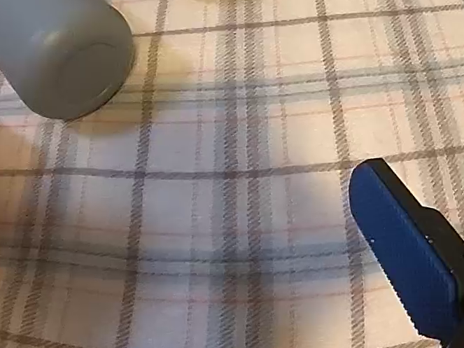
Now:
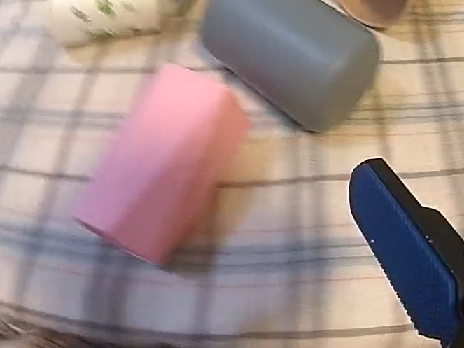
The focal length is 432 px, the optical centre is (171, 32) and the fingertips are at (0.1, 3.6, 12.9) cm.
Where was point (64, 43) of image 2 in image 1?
out of view
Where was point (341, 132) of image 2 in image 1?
[100, 119]
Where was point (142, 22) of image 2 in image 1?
out of view
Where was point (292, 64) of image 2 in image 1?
[10, 49]
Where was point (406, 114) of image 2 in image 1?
[184, 97]
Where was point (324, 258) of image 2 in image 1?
[34, 259]
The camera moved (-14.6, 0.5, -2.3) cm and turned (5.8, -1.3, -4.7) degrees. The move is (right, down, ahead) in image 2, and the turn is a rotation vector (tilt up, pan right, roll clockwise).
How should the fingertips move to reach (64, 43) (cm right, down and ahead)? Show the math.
Same point in image 1: out of view, so can't triangulate
Depth by eye ~ 32.6 cm
Right of the camera = (x - centre x) * depth / focal length = (64 - 171) * 32.6 / 432 = -8.1 cm
Down from the camera = (y - centre y) * depth / focal length = (43 - 32) * 32.6 / 432 = 0.8 cm
From the fingertips = (right, down, depth) - fingertips = (-8.1, 0.8, 32.6) - (0.1, 3.6, 12.9) = (-8.2, -2.8, 19.7) cm
Between the fingers? no
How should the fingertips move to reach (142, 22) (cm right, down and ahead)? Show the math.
Same point in image 1: out of view, so can't triangulate
Depth by eye ~ 32.3 cm
Right of the camera = (x - centre x) * depth / focal length = (142 - 171) * 32.3 / 432 = -2.2 cm
Down from the camera = (y - centre y) * depth / focal length = (22 - 32) * 32.3 / 432 = -0.7 cm
From the fingertips = (right, down, depth) - fingertips = (-2.2, -0.7, 32.3) - (0.1, 3.6, 12.9) = (-2.3, -4.3, 19.4) cm
Between the fingers? no
